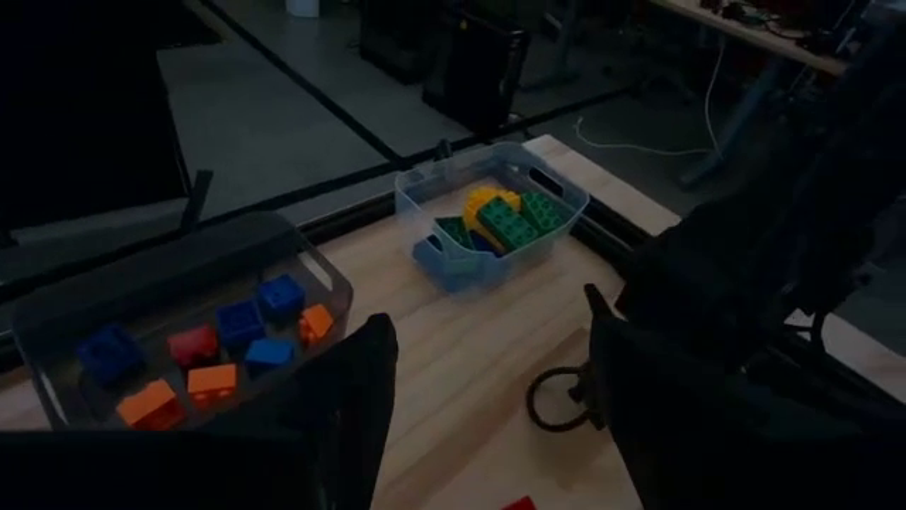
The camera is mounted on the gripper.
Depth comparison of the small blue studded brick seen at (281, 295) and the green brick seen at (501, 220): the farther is the green brick.
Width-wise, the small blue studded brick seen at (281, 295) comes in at 1.5 inches.
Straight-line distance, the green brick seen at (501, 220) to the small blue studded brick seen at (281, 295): 9.1 inches.
